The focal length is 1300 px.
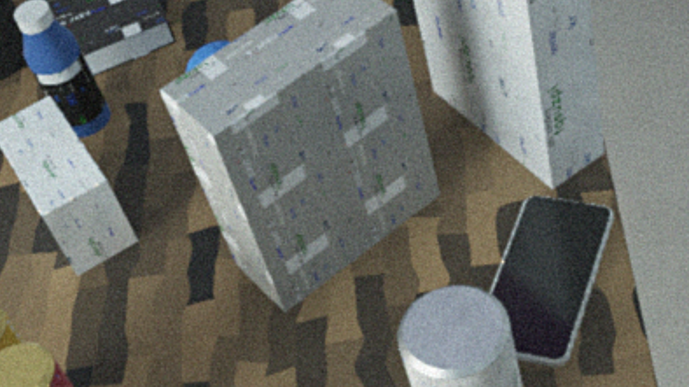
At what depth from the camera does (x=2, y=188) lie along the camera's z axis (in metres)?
1.189

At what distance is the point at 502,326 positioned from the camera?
0.841 m

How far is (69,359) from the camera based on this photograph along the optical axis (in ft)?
3.419

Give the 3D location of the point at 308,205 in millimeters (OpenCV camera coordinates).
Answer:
(-27, 9, 976)

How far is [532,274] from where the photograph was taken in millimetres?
990

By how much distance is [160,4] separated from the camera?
1.274 m

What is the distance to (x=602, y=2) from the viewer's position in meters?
2.493

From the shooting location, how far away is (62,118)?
1112 millimetres

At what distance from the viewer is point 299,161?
94.5 cm

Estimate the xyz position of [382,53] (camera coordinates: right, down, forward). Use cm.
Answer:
(2.7, -10.1, 93.8)

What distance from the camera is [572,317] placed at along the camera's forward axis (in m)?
0.956
